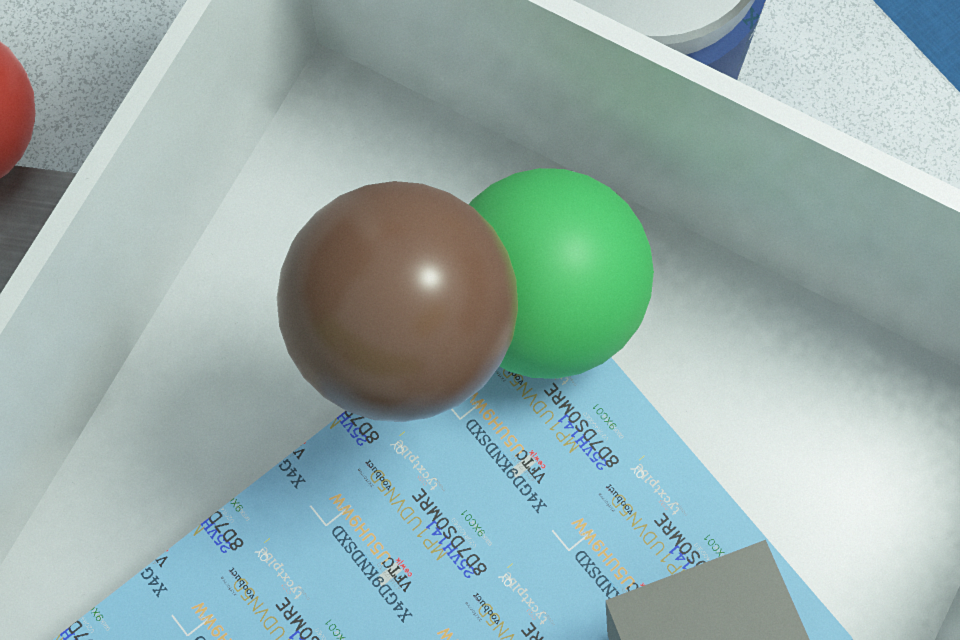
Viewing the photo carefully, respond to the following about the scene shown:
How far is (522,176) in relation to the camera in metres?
0.550

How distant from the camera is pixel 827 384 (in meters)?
0.614

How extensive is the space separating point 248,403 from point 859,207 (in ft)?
0.714

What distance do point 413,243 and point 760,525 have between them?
0.188 metres

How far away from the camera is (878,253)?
0.563m

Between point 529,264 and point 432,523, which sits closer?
point 529,264

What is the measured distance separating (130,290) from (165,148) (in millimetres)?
58

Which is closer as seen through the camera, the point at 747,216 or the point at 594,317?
the point at 594,317

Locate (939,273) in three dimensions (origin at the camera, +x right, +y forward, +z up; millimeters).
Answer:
(144, 553, 15)

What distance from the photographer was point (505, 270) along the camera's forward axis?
49.9cm

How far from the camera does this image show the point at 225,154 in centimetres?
60.8

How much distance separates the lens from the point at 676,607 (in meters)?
0.515

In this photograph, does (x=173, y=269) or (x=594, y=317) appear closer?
(x=594, y=317)

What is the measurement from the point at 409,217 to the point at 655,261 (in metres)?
0.161

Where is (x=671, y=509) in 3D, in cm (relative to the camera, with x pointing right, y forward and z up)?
(6.2, 57.5, -6.2)

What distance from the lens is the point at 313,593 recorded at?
0.568m

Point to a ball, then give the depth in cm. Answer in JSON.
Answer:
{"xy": [569, 269], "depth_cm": 52.9}

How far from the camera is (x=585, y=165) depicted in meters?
0.623
